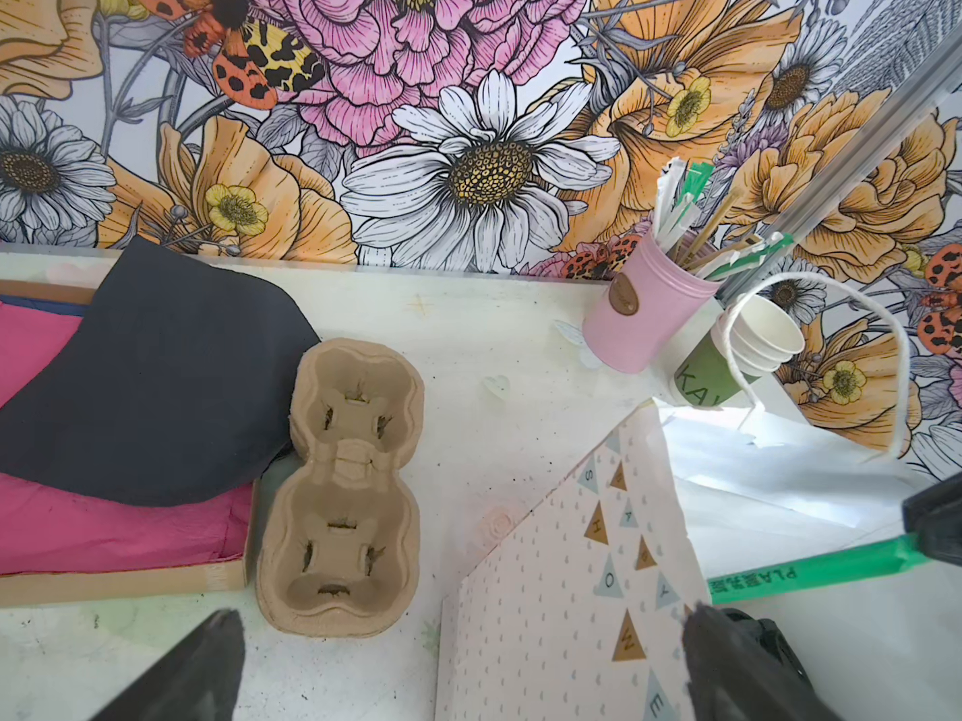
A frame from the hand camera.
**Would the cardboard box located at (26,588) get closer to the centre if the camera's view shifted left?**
yes

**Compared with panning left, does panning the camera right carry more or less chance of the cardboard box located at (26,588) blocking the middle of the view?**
less

